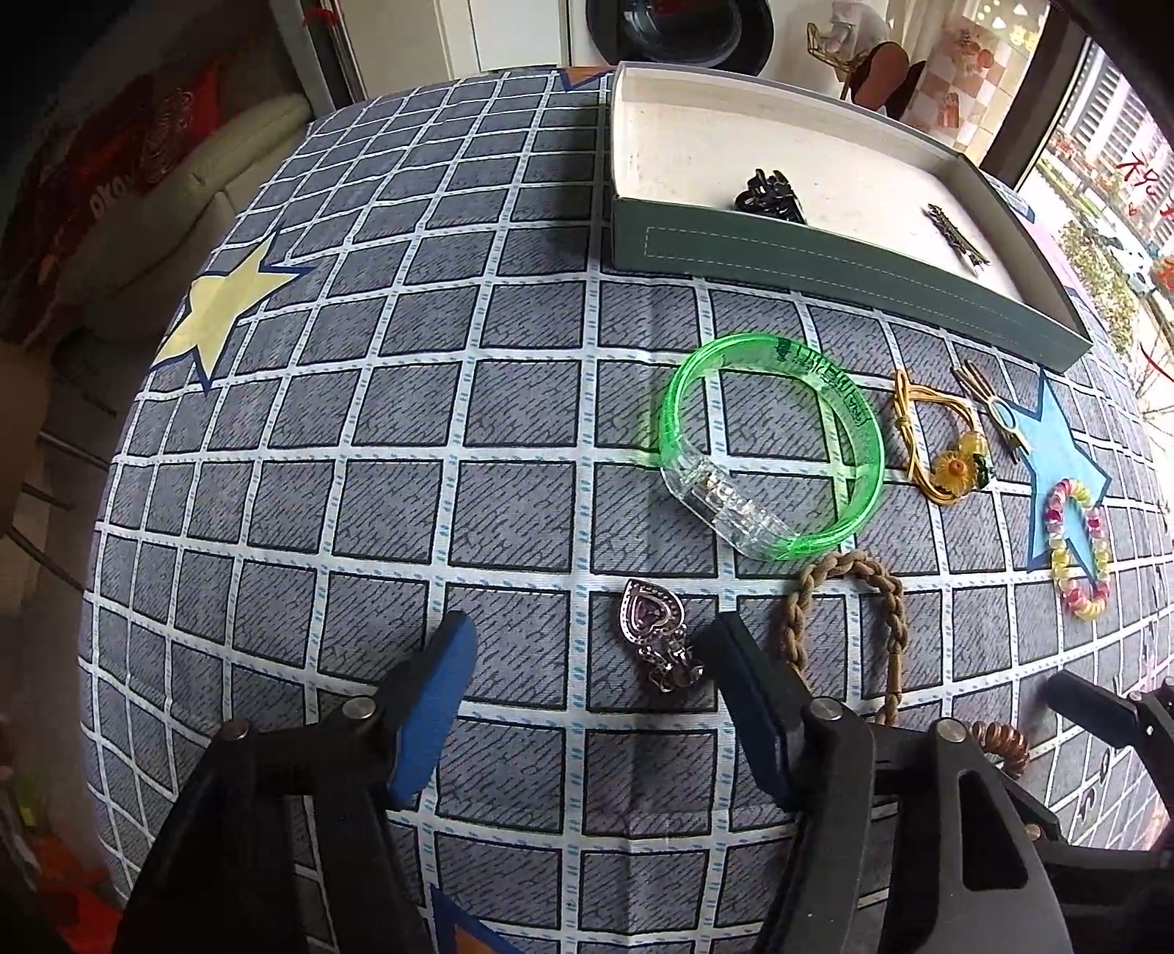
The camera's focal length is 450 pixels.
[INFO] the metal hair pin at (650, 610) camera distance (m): 0.124
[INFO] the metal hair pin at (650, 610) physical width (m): 0.016
